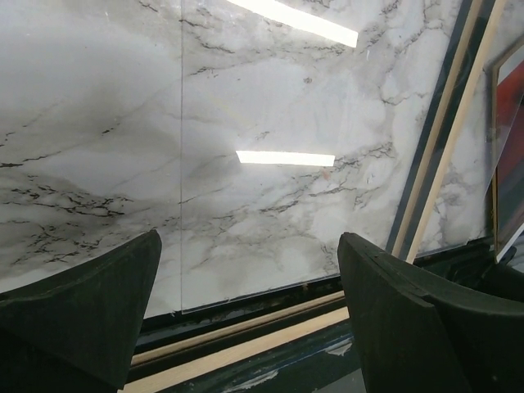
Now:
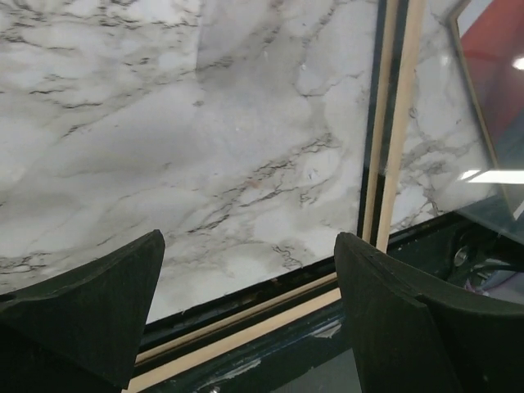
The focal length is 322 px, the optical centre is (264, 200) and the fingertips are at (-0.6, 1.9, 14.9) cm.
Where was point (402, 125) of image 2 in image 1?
[451, 148]
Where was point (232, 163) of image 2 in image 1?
[316, 148]
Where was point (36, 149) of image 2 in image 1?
[163, 80]
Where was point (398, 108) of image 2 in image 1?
[452, 131]
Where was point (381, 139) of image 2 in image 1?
[429, 158]
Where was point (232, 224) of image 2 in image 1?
[297, 212]
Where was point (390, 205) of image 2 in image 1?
[425, 223]
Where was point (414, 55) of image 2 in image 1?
[472, 89]
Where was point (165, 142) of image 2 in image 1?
[272, 110]
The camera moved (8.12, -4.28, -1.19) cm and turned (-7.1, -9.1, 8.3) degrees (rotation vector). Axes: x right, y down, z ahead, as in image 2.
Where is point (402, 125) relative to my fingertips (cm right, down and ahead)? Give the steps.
Same point in image 1: (451, 148)
Lens distortion: small
With the camera's turn undone = (451, 148) rotated by (7.1, 9.1, -8.3) degrees = (521, 62)
Shift in x = 521 − 402 = 119 px
Pixels from centre = 521 − 264 = 257 px
Depth = (focal length × move right − pixels from centre × move ahead) / shift = (322 × 8.12 − 257 × (-1.19)) / 119 = (2614.64 − (-305.83)) / 119 = 2920.47 / 119 = 24.5 cm
Right of the camera ≈ 10.7 cm
Down from the camera ≈ -5.8 cm
Offset = (right, down, depth) − fingertips = (10.7, -5.8, 24.5) − (-0.6, 1.9, 14.9) = (11.3, -7.7, 9.6) cm
Would closing now pinch that exact spot? no
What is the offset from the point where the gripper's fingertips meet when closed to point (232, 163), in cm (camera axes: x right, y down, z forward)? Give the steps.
Same point in image 1: (316, 148)
Lens distortion: small
With the camera's turn undone = (316, 148) rotated by (7.1, 9.1, -8.3) degrees = (361, 92)
Shift in x = 361 − 232 = 129 px
Pixels from centre = 361 − 264 = 97 px
Depth = (focal length × move right − pixels from centre × move ahead) / shift = (322 × 8.12 − 97 × (-1.19)) / 129 = (2614.64 − (-115.43)) / 129 = 2730.07 / 129 = 21.2 cm
Right of the camera = (x − centre x) × depth / focal length = (232 − 264) × 21.2 / 322 = -2.1 cm
Down from the camera = (y − centre y) × depth / focal length = (163 − 200) × 21.2 / 322 = -2.4 cm
Offset = (right, down, depth) − fingertips = (-2.1, -2.4, 21.2) − (-0.6, 1.9, 14.9) = (-1.5, -4.3, 6.3) cm
Would closing now pinch that exact spot? no
